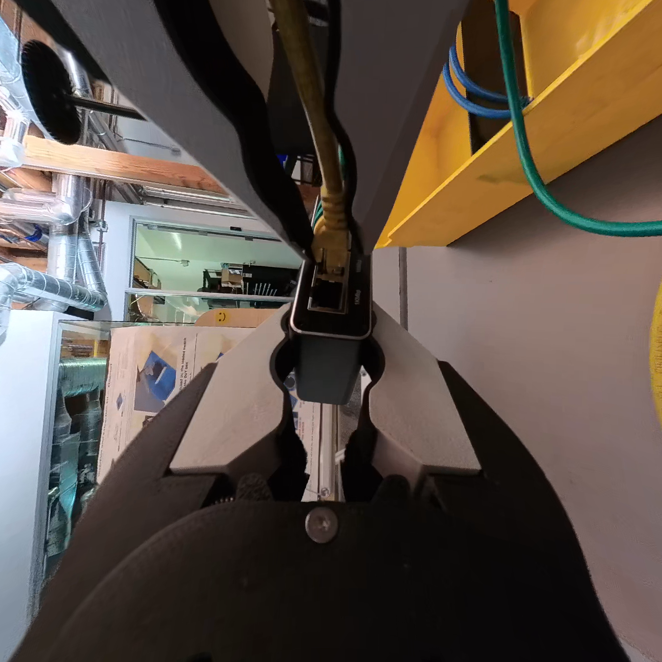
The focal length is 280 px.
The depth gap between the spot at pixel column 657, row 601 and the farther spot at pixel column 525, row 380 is 3.5 in.
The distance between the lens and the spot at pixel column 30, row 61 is 48.7 in.
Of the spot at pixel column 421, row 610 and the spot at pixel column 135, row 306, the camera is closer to the spot at pixel column 421, row 610.
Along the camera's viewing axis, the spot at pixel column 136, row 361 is 18.2 in out.
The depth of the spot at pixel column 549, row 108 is 6.5 in.
